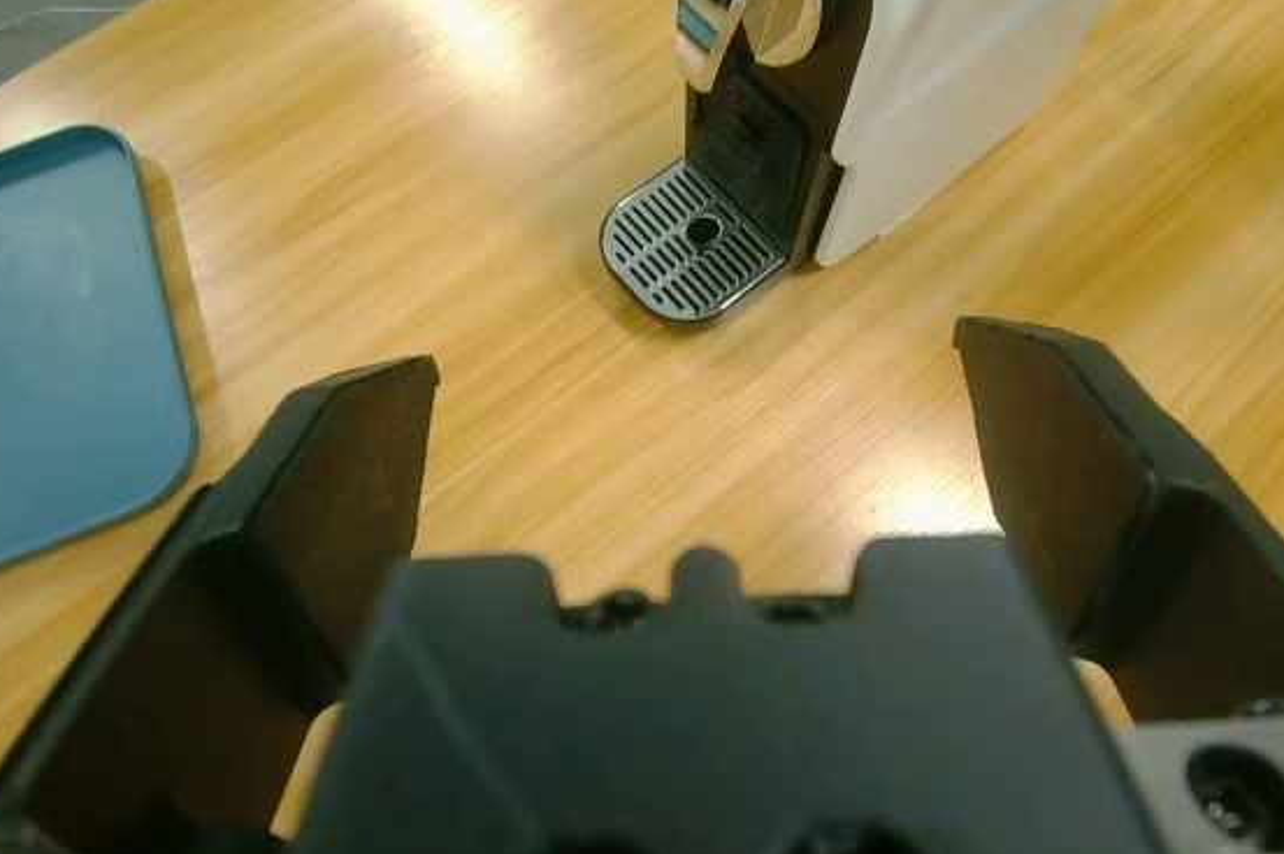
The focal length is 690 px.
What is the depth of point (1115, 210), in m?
0.404
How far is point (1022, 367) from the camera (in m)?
0.103
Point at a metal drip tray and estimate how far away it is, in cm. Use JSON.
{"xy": [679, 242], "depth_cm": 36.2}
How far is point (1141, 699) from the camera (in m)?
0.084
